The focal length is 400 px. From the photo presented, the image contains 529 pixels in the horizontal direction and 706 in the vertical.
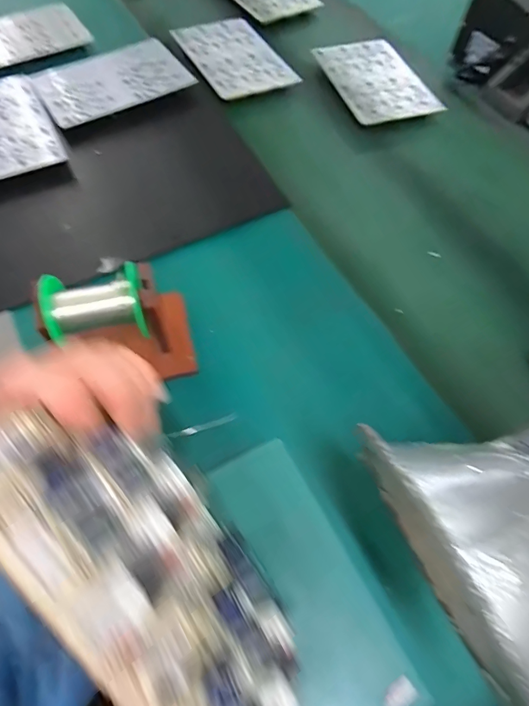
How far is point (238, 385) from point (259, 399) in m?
0.03

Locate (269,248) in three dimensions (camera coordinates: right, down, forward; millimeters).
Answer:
(6, -131, 507)

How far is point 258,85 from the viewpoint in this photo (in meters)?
0.62

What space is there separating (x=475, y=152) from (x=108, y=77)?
54.2 centimetres

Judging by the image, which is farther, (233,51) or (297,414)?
(233,51)

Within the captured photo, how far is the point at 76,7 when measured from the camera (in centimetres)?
87.8

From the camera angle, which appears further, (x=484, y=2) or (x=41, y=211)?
(x=484, y=2)

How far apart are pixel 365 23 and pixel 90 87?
0.52 metres

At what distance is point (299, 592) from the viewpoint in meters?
0.32

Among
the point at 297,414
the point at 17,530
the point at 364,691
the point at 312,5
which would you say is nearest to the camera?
the point at 17,530

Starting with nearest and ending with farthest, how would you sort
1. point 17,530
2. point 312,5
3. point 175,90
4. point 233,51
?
point 17,530, point 175,90, point 233,51, point 312,5

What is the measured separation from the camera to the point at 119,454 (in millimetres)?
187

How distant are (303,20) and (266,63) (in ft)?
0.67

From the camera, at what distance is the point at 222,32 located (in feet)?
2.25

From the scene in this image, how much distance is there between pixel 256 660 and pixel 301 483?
0.571 ft

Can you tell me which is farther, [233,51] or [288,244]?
[233,51]

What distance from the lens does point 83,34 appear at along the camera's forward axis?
2.279 ft

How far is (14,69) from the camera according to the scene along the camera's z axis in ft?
1.99

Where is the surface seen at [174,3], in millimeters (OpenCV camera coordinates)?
(-199, -767, 892)

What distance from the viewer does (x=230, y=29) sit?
69.1cm

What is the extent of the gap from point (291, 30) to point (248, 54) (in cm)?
19.2

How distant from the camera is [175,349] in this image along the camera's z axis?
40.8cm

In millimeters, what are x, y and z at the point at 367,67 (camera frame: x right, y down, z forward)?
(162, -451, 640)
